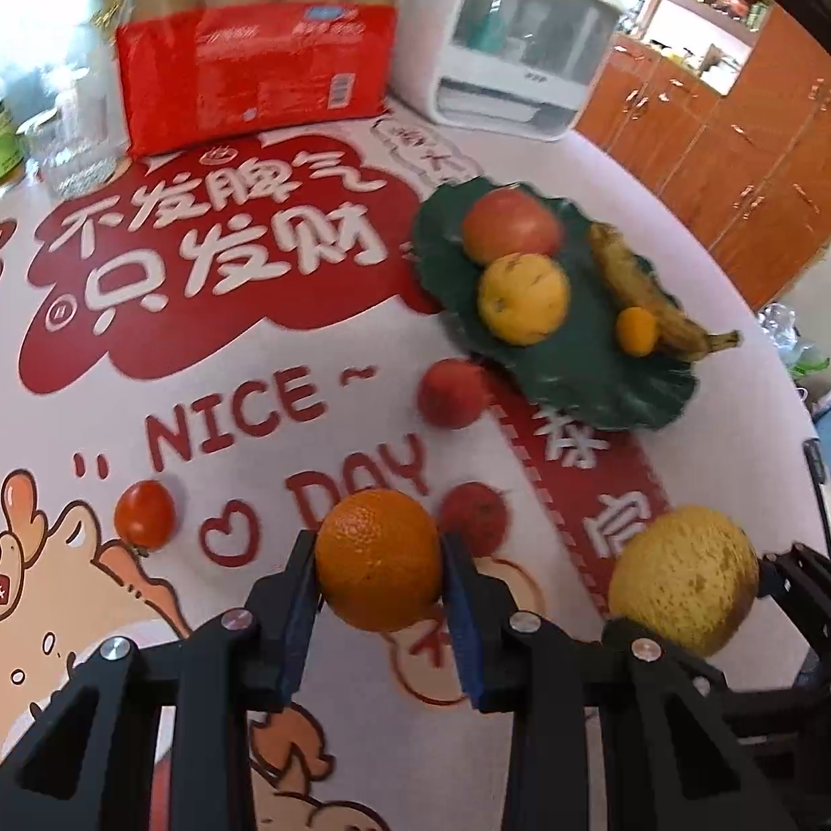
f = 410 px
I need the width of the orange at x=378, y=543. No need to be exact. Don't use digits.
Answer: three centimetres
Find the distance between the orange at x=378, y=543 and the camera. No need to be exact. Don't use digits.
Answer: eleven centimetres
